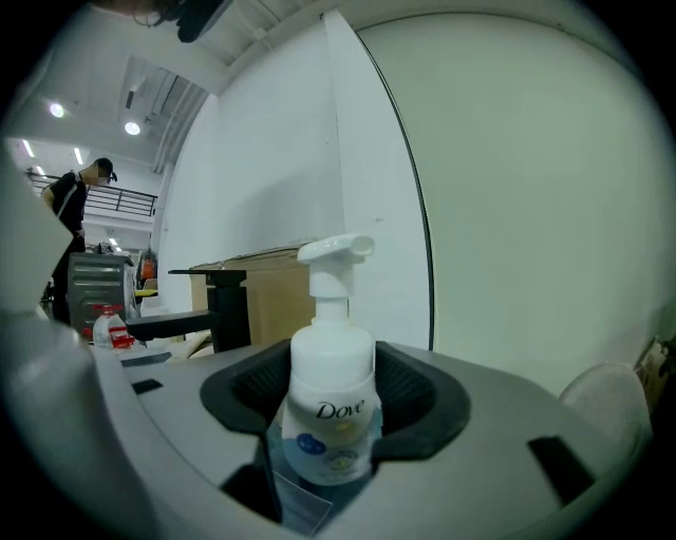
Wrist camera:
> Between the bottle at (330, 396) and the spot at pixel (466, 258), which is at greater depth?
That would be the spot at pixel (466, 258).
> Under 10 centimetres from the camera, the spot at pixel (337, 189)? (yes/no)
no
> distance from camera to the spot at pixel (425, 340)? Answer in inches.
Estimated at 5.8 inches.
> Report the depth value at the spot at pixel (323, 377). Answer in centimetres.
It's 6.8 centimetres away.
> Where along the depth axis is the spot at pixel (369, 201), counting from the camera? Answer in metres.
Roughly 0.183 metres.
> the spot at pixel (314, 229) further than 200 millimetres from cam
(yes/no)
yes
